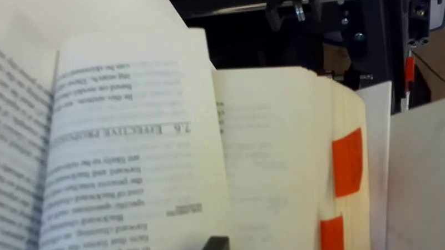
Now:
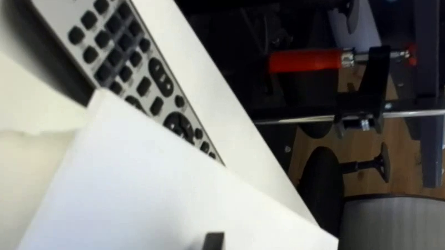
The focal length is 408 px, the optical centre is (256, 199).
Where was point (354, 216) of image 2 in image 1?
hidden
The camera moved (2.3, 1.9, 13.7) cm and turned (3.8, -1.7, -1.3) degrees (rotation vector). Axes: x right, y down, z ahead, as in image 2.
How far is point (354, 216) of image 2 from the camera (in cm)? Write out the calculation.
In image 1: hidden, so can't triangulate
Estimated depth ≈ 177.7 cm
